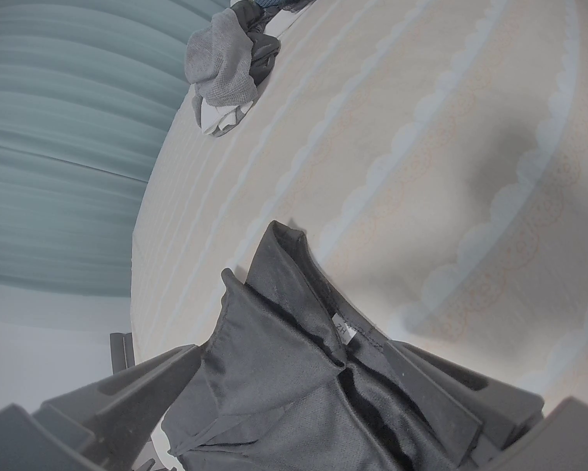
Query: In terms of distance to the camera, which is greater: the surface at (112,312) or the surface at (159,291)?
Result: surface at (112,312)
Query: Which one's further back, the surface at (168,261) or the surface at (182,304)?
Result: surface at (168,261)
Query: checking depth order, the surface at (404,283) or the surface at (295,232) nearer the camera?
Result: surface at (404,283)
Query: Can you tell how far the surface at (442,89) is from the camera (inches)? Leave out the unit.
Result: 4.1
